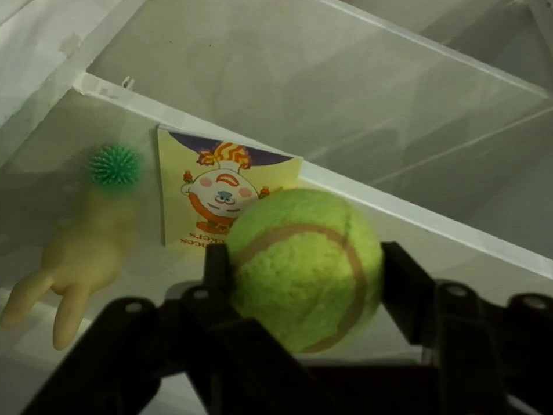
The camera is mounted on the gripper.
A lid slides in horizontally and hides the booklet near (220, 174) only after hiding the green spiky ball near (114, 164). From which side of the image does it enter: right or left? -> Left
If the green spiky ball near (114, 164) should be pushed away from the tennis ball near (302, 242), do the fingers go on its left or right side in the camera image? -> Right
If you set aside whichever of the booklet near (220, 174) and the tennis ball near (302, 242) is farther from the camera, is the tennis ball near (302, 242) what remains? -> Yes
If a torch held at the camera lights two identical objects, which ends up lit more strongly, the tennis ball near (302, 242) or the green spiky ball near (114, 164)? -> The tennis ball
